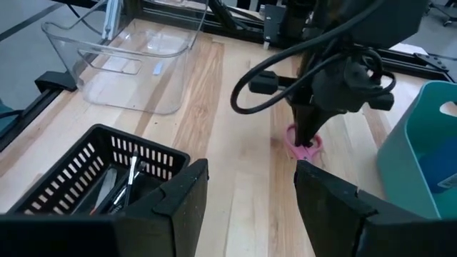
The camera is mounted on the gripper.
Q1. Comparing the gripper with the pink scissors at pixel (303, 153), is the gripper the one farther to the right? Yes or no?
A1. no

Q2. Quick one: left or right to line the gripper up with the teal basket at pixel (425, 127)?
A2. right

